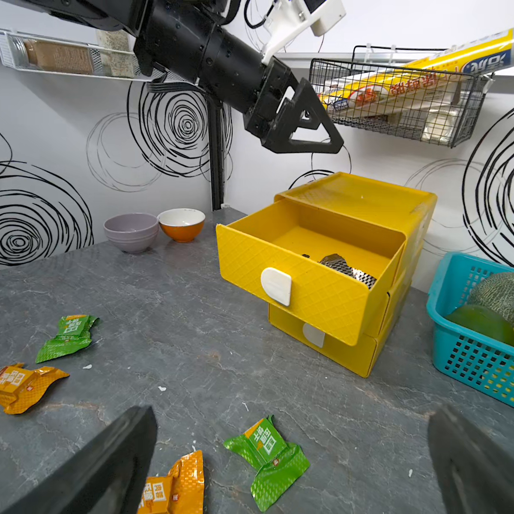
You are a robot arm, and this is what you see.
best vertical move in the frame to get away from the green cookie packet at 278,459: up
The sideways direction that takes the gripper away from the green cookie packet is right.
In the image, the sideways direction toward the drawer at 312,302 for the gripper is right.
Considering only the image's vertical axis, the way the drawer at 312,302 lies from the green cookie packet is up.
